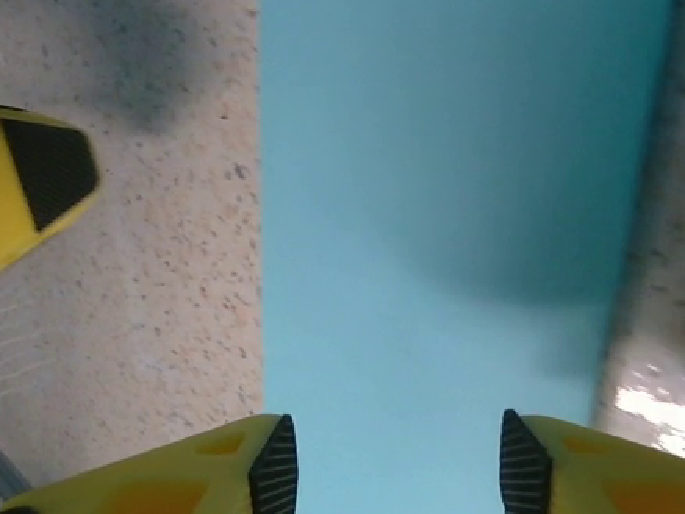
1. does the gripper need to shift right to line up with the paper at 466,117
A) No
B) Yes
B
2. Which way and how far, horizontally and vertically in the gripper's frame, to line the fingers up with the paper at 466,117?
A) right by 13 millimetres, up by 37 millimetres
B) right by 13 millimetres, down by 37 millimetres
A
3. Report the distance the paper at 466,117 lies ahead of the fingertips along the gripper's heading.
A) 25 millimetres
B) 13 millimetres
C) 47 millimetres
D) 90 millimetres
C
